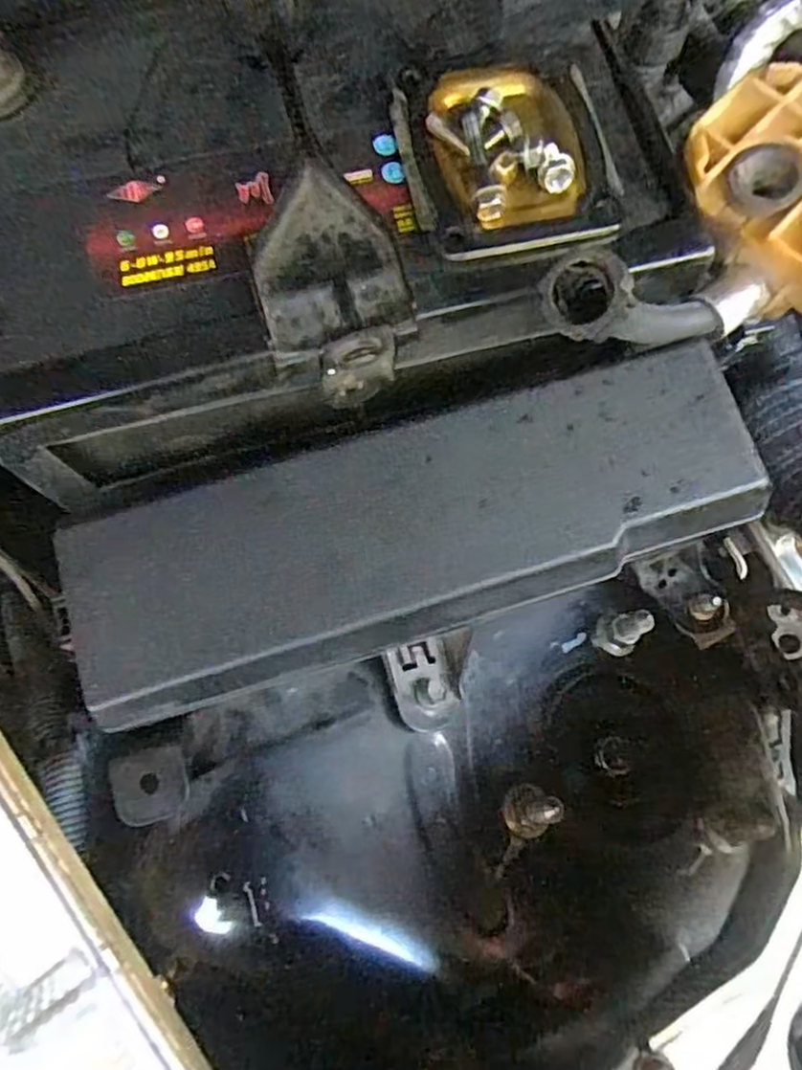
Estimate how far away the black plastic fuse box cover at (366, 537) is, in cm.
23.2
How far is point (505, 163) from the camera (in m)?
0.23
